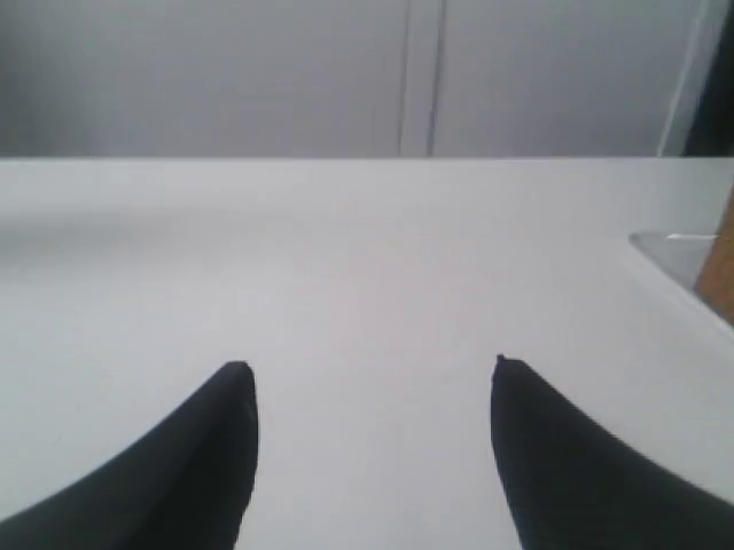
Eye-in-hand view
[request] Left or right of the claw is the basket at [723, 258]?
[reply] Right.
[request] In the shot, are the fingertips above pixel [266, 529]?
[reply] Yes.
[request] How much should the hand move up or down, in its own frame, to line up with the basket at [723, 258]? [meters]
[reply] 0.078 m down.
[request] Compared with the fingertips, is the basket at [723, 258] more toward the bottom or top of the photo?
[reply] Top.
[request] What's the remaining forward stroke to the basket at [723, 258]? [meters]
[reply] Around 0.281 m.
